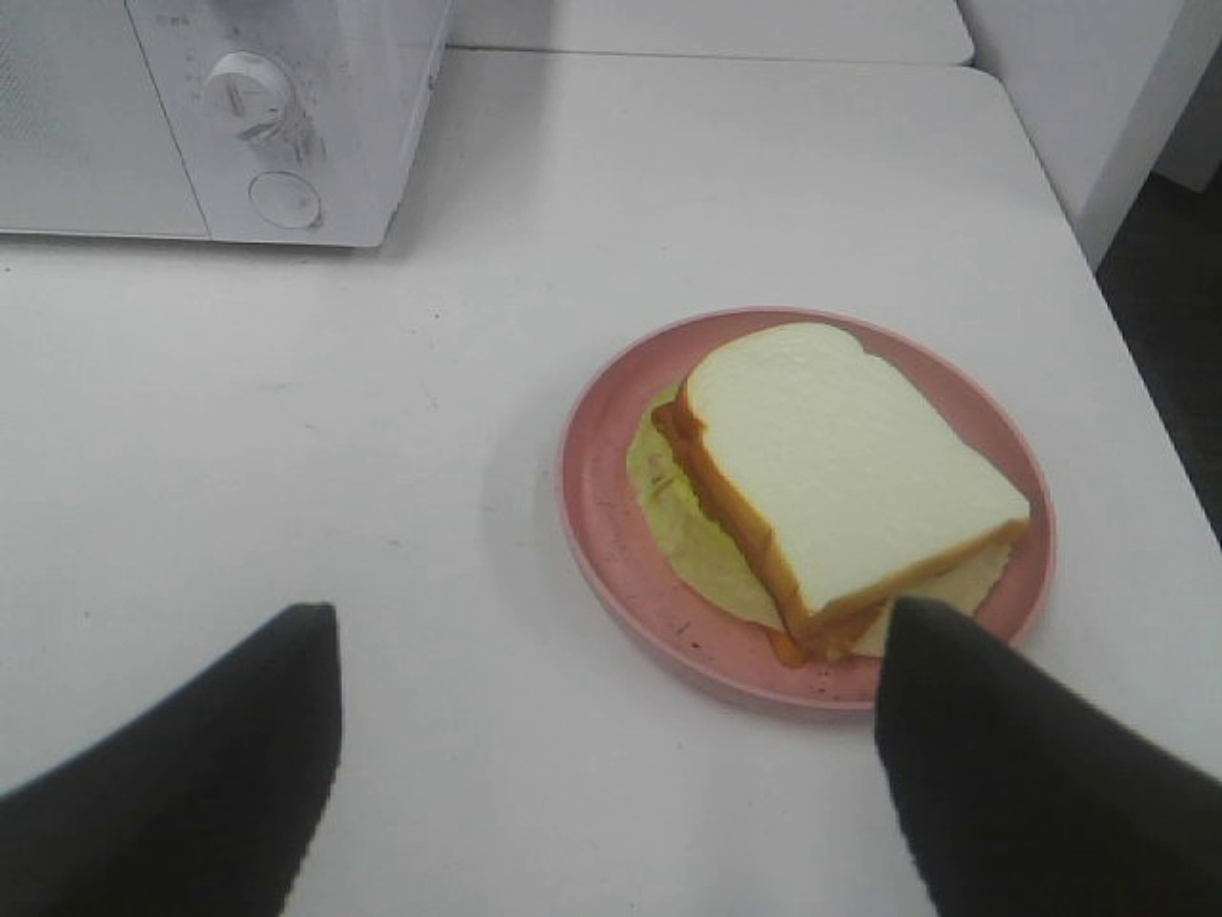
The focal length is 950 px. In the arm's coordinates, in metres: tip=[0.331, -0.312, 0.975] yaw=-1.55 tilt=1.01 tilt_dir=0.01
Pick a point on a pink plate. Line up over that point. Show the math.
Pink plate: pixel (611, 514)
Where the gripper would land: below the image
Offset right in the image ≈ 0.014 m
Offset up in the image ≈ 0.169 m
Image right, in the arm's axes = (cos(yaw), sin(yaw)) = (cos(-1.55), sin(-1.55)) = (0.021, -1.000)
Image up, in the arm's axes = (-sin(yaw), cos(yaw)) = (1.000, 0.021)
Move = offset right * image right + offset up * image up = 0.014 * (0.021, -1.000) + 0.169 * (1.000, 0.021) = (0.169, -0.010) m
Goal = tip + move = (0.331, -0.312) + (0.169, -0.010) = (0.500, -0.322) m
Length of the move = sqrt(0.169^2 + (-0.010)^2) = 0.169 m
Lined up to begin with (within 0.02 m)? 0.169 >= 0.02, so no
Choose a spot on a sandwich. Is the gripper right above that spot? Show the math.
Sandwich: pixel (841, 480)
Where the gripper would land: below the image
Offset right in the image ≈ 0.101 m
Offset up in the image ≈ 0.160 m
Image right, in the arm's axes = (cos(yaw), sin(yaw)) = (cos(-1.55), sin(-1.55)) = (0.021, -1.000)
Image up, in the arm's axes = (-sin(yaw), cos(yaw)) = (1.000, 0.021)
Move = offset right * image right + offset up * image up = 0.101 * (0.021, -1.000) + 0.160 * (1.000, 0.021) = (0.162, -0.098) m
Goal = tip + move = (0.331, -0.312) + (0.162, -0.098) = (0.493, -0.410) m
Length of the move = sqrt(0.162^2 + (-0.098)^2) = 0.189 m
Lined up (within 0.02 m)? 0.189 >= 0.02, so no
